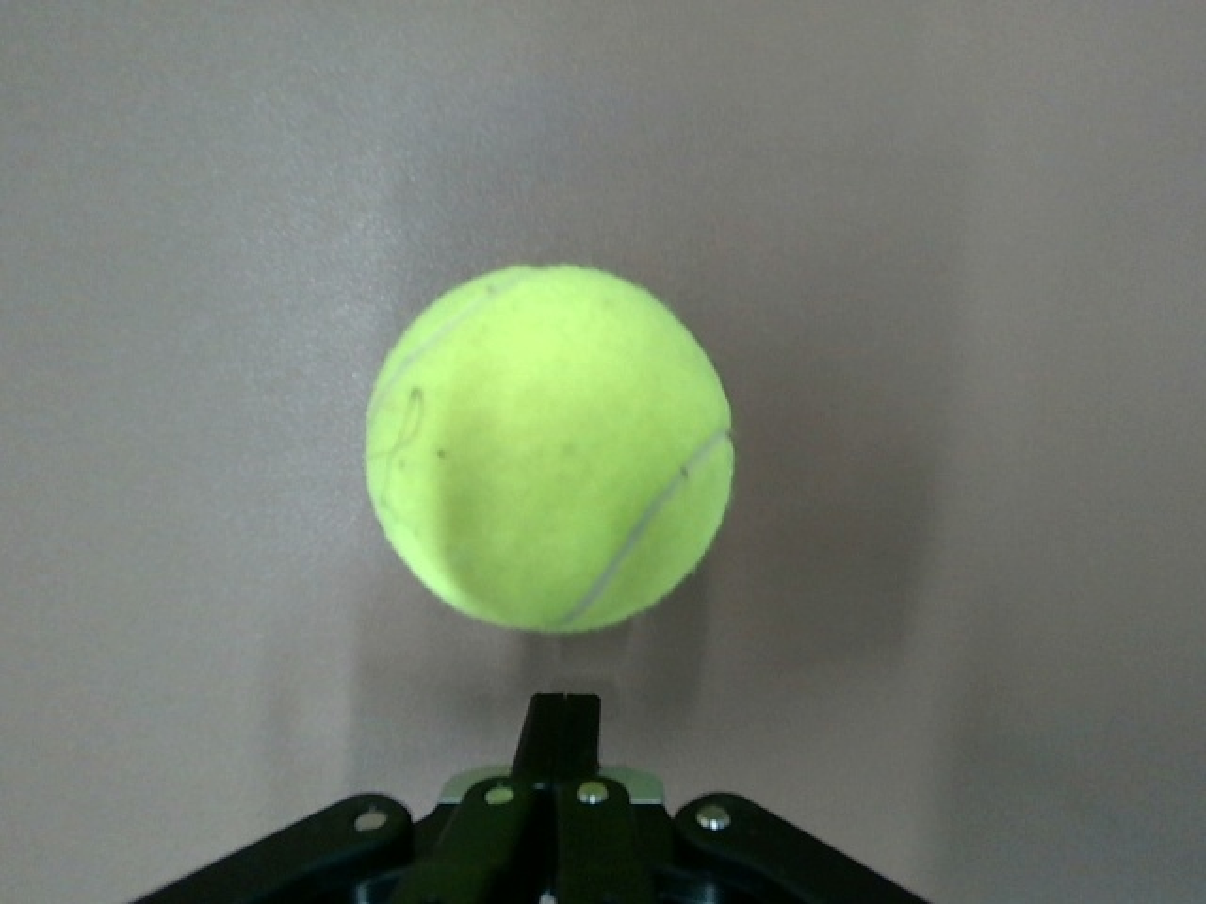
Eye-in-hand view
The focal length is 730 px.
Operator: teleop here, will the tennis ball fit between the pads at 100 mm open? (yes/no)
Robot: Yes
